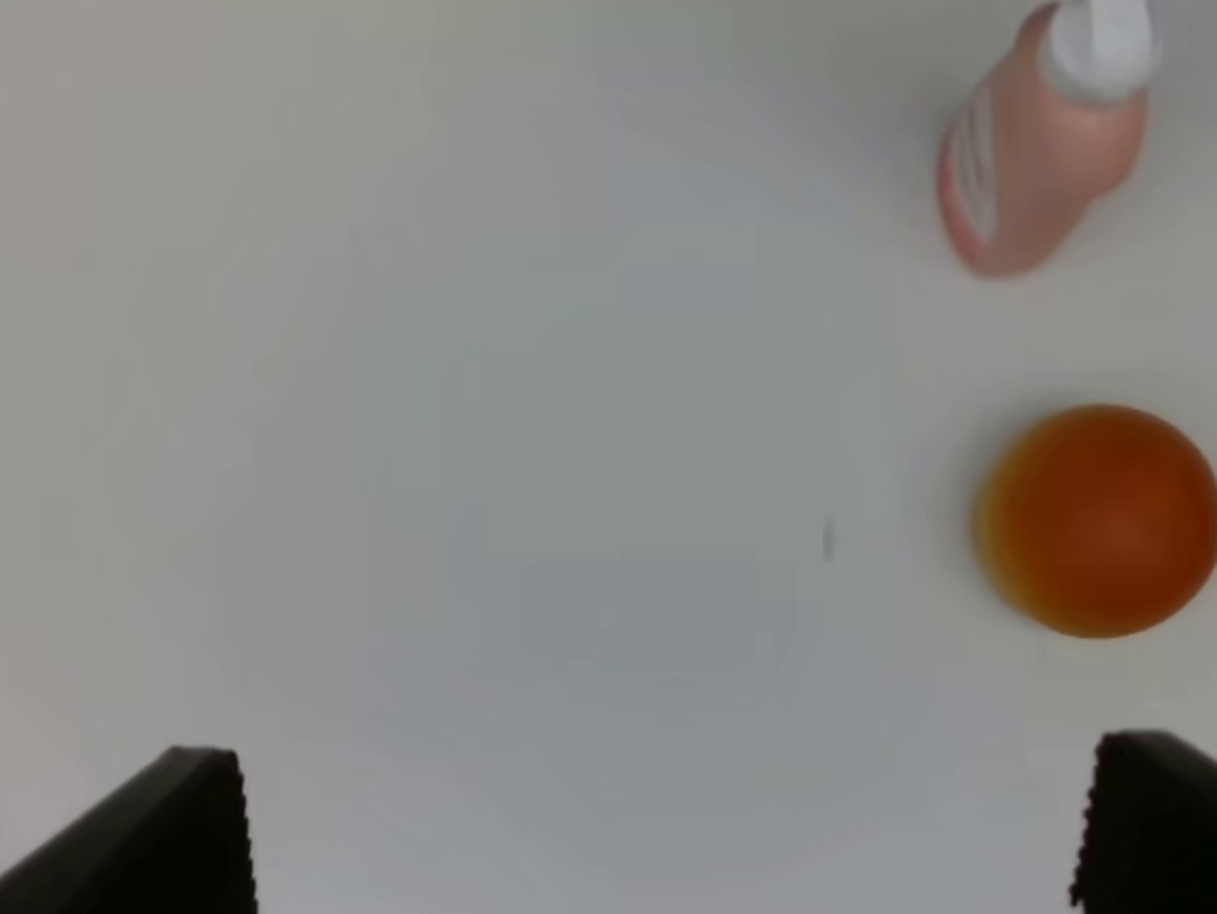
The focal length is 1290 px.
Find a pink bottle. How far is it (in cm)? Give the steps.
Pixel: (1042, 138)
Edge pixels: (990, 72), (1125, 178)
Span in pixels = √((1125 − 990)² + (178 − 72)²) = 172 px
Actual span ≈ 4.9 cm
Distance from the camera = focal length × actual span ÷ span in pixels = 1290 × 4.9 ÷ 172 = 36.8 cm
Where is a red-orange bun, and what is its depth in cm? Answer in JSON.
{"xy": [1097, 522], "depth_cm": 36.2}
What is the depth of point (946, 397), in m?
0.425
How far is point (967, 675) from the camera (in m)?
0.412
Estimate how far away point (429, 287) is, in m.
0.439
